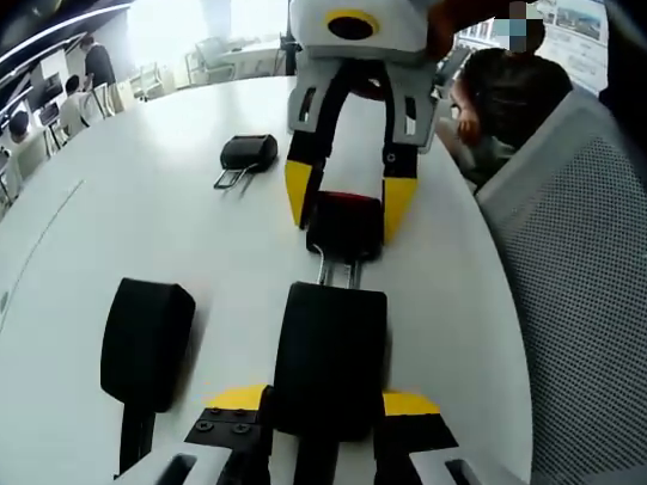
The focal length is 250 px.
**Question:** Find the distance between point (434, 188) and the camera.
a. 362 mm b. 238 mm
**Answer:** b.

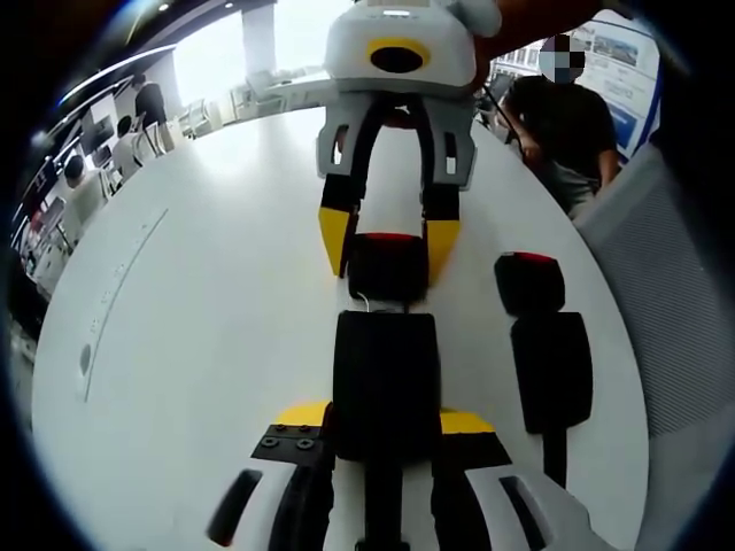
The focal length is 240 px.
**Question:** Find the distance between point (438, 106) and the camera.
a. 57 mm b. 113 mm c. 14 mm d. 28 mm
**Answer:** b.

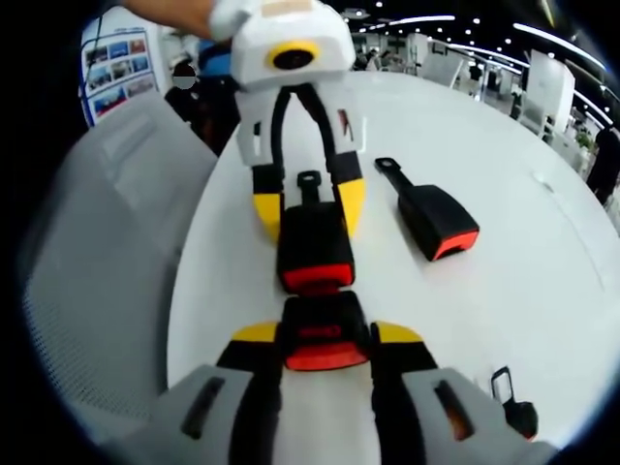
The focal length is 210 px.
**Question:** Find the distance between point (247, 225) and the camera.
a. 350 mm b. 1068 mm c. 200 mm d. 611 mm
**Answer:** c.

